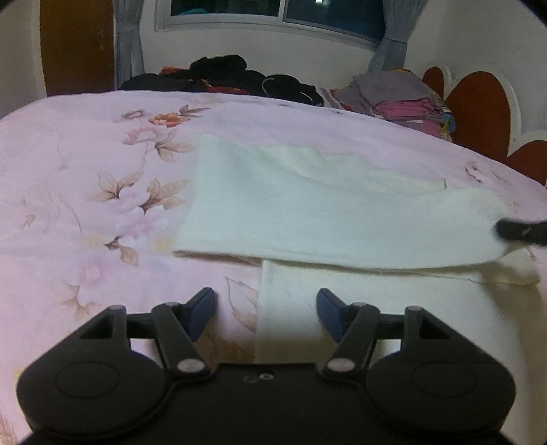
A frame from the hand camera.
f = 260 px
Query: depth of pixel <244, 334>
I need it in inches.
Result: 5.7
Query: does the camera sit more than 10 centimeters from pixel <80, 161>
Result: Yes
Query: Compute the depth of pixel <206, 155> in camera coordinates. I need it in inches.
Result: 10.3
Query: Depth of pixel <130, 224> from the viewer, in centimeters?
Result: 19.0
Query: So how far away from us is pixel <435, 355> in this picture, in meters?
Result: 0.056
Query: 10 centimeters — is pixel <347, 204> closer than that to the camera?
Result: No
